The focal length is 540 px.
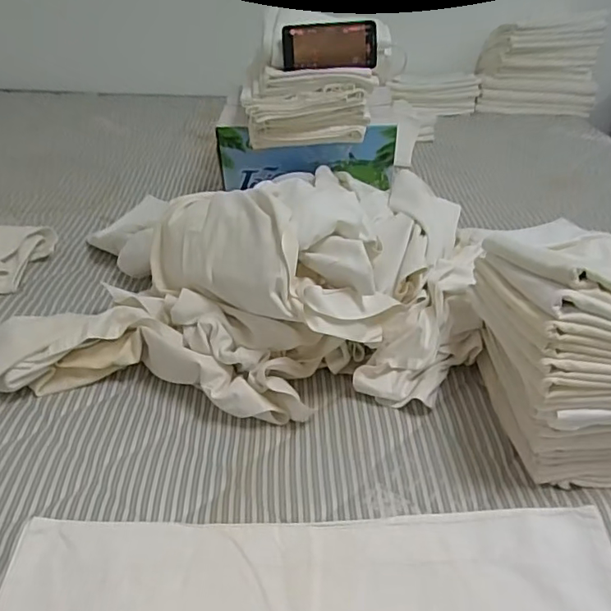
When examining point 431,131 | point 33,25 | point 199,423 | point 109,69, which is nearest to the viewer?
point 199,423

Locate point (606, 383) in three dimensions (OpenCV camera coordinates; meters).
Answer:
(0.266, 0.069, 0.479)

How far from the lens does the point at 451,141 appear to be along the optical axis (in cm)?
137.3

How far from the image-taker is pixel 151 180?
121.9 cm

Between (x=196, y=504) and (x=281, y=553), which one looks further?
(x=196, y=504)

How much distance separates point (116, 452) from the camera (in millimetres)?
612

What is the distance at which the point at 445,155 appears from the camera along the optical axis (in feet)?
4.295

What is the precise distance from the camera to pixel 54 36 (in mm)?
1771

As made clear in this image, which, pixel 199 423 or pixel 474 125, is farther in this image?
pixel 474 125

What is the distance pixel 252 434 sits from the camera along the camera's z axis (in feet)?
2.092

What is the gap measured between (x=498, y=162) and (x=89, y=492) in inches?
44.18

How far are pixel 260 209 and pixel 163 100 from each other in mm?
1118

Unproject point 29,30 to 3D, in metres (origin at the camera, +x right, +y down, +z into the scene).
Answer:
(-0.872, -0.869, 1.715)

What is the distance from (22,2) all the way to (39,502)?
5.586ft

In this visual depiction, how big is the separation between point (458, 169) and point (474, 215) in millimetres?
204

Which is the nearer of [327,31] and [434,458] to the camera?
[434,458]

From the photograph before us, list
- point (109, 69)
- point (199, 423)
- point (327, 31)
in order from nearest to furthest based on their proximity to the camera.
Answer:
point (199, 423) < point (327, 31) < point (109, 69)

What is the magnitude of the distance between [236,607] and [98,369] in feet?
1.123

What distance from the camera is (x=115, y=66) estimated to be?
1911mm

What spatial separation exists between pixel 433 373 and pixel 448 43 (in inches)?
51.92

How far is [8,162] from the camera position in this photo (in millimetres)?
1239

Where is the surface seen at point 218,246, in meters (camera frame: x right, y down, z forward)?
(-0.107, -0.072, 0.666)

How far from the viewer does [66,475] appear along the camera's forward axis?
0.582 metres
